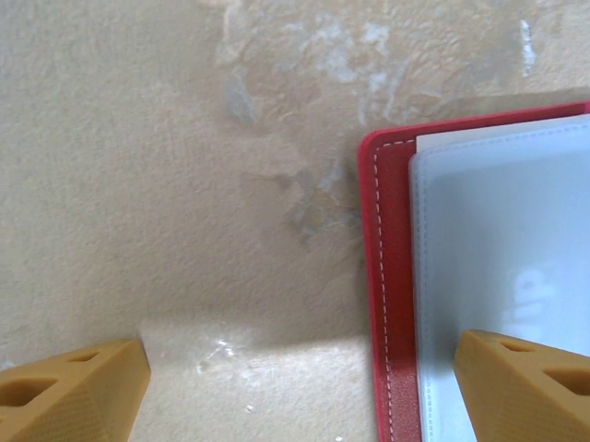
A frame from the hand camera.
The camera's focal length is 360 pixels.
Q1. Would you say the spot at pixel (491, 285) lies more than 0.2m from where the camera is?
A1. no

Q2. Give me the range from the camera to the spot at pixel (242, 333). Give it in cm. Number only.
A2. 9.6

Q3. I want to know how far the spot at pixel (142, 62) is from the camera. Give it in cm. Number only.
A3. 7.8

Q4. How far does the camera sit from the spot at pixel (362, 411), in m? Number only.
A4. 0.105

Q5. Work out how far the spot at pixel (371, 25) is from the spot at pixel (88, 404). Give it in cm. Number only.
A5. 10.2

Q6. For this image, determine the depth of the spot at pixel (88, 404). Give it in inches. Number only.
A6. 2.8

